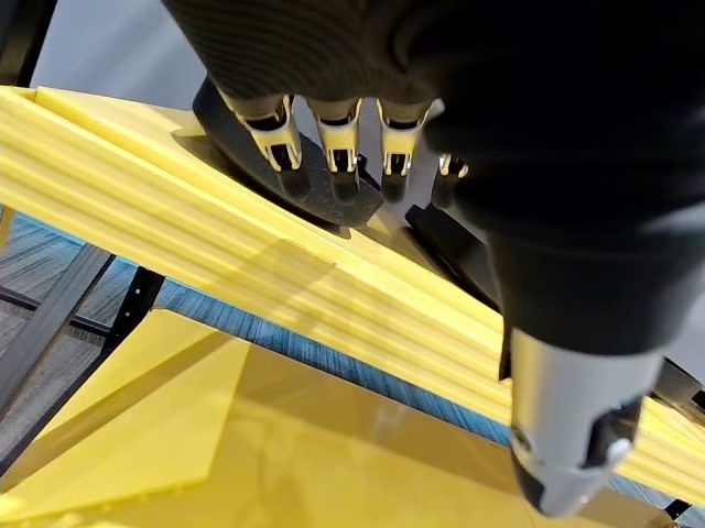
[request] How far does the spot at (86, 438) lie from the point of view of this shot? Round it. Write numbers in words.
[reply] Thirty-three centimetres.
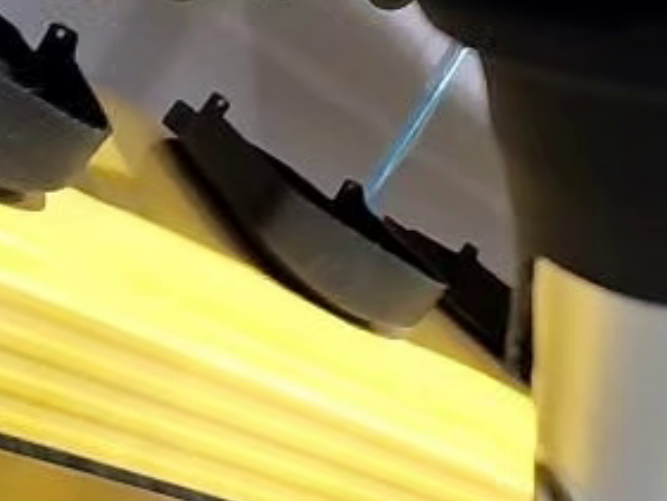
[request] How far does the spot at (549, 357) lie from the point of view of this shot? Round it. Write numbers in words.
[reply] Eight centimetres.
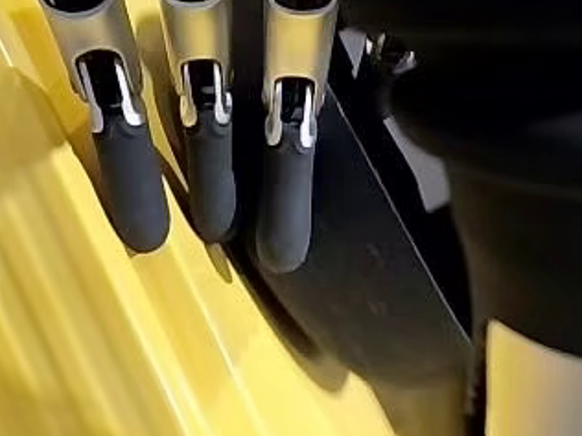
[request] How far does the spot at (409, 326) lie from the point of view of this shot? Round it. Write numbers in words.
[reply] Seventeen centimetres.
